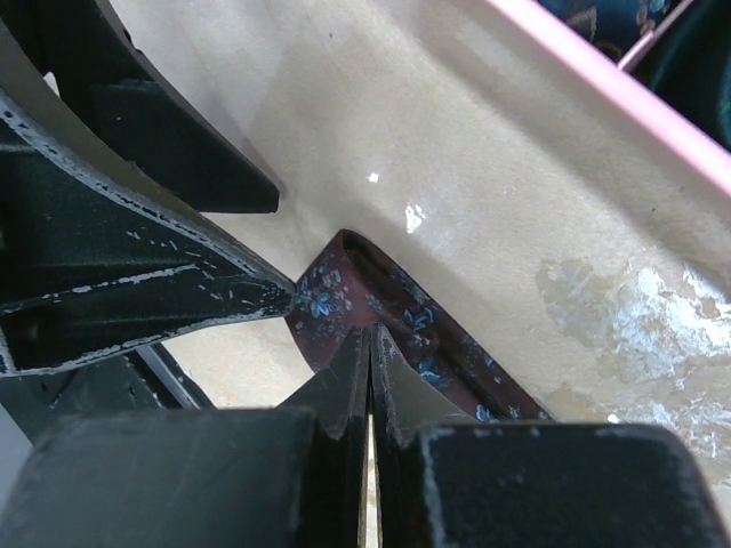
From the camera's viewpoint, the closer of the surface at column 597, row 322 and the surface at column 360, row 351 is the surface at column 360, row 351.
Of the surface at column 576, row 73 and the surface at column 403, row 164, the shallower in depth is the surface at column 576, row 73.
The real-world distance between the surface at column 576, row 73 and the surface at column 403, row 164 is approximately 10.6 cm.
